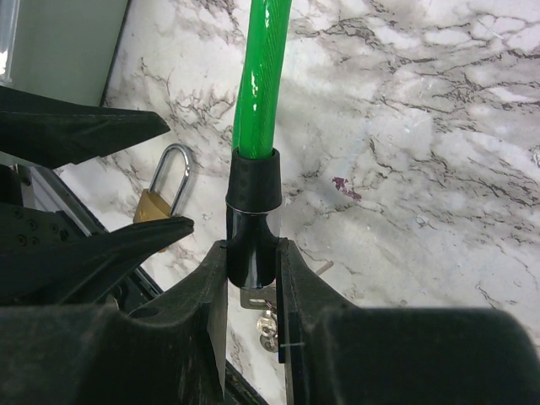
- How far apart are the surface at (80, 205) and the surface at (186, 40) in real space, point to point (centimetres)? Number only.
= 30
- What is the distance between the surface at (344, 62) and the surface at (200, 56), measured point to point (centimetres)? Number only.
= 15
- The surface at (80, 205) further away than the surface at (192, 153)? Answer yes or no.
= Yes.
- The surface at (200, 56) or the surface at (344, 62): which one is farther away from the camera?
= surface at (200, 56)
